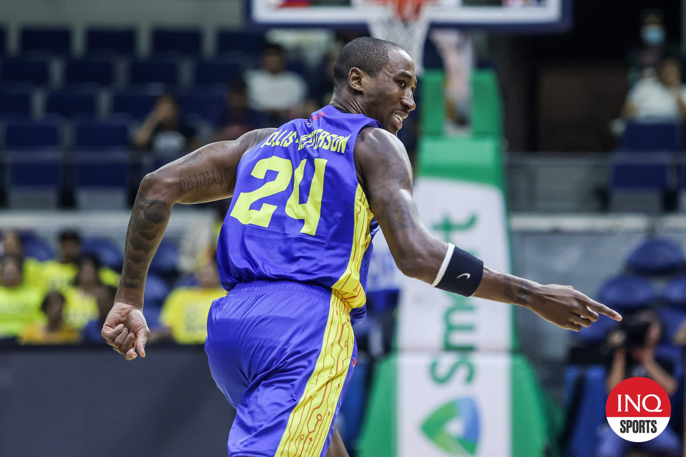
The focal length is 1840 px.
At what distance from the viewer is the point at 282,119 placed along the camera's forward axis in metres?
18.0

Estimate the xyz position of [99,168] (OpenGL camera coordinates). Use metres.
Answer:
(-2.60, 0.64, -19.66)

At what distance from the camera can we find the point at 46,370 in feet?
35.7

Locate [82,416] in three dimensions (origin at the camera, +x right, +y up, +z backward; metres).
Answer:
(-1.53, -1.11, -10.83)

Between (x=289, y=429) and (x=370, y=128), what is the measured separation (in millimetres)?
1012

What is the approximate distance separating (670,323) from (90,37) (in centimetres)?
1208

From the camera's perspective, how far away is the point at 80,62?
2397 cm

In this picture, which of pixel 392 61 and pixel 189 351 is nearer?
pixel 392 61

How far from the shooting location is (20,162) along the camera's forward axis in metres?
19.8

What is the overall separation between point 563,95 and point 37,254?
523 inches

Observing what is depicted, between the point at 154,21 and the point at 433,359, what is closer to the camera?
the point at 433,359

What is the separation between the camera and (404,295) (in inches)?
501

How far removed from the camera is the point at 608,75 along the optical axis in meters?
29.5

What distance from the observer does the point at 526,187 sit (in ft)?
61.0

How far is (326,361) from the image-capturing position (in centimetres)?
534

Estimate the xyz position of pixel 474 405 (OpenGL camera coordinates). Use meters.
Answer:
(0.87, -1.17, -12.20)

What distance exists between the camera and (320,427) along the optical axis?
5.33 meters

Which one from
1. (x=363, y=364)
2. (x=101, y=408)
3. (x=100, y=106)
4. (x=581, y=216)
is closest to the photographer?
(x=101, y=408)

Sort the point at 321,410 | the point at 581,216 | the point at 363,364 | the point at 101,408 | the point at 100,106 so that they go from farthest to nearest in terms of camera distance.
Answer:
1. the point at 100,106
2. the point at 581,216
3. the point at 363,364
4. the point at 101,408
5. the point at 321,410

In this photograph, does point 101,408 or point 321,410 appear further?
point 101,408

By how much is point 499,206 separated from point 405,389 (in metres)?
1.51

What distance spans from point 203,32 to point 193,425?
15410 mm

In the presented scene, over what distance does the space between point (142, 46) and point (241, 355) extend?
21301 millimetres
